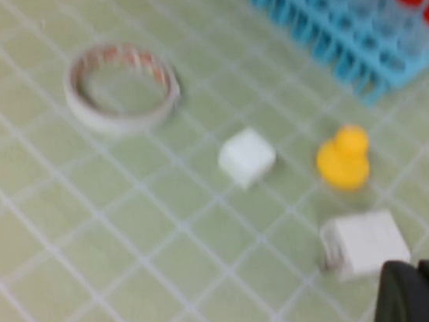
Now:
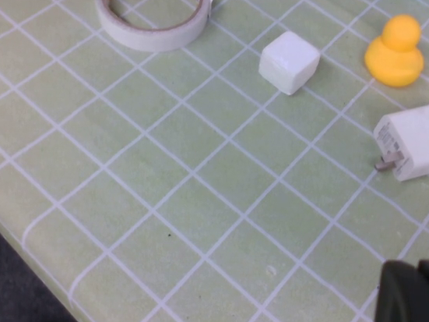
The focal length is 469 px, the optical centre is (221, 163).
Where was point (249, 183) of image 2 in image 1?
[198, 274]
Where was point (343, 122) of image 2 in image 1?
[293, 218]
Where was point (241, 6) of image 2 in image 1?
[206, 96]
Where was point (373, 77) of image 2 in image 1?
[323, 177]
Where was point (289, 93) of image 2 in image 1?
[245, 186]
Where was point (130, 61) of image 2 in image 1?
[92, 142]
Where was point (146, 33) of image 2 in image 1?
[112, 116]
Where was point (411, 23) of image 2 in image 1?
[361, 135]
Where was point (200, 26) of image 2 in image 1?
[165, 112]
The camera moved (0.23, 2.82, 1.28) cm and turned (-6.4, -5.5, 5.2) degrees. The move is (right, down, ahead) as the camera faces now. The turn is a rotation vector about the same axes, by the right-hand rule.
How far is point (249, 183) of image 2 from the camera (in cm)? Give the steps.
Same point in image 1: (198, 274)
Lens distortion: small
Corrected for the turn = (198, 274) rotated by (6.4, 5.5, -5.2) degrees = (251, 220)
Parallax in y = 220 − 183 = 37 px
Pixels from centre = 220 − 163 = 57 px
Depth = (focal length × move down − pixels from centre × move ahead) ÷ parallax = (469 × 2.82 − 57 × 1.28) ÷ 37 = (1322.58 − 72.96) ÷ 37 = 1249.62 ÷ 37 = 33.8 cm
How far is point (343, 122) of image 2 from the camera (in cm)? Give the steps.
Same point in image 1: (293, 218)
Lens distortion: small
Corrected for the turn = (293, 218) rotated by (6.4, 5.5, -5.2) degrees = (342, 157)
Parallax in y = 157 − 122 = 35 px
Pixels from centre = 157 − 163 = -6 px
Depth = (focal length × move down − pixels from centre × move ahead) ÷ parallax = (469 × 2.82 − (-6) × 1.28) ÷ 35 = (1322.58 − (-7.68)) ÷ 35 = 1330.26 ÷ 35 = 38.0 cm
